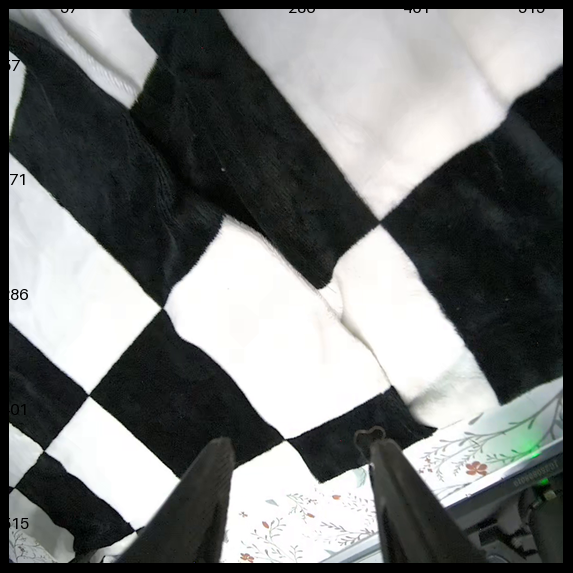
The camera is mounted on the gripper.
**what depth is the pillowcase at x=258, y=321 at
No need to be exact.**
23 cm

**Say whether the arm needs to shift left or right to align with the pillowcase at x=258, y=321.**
left

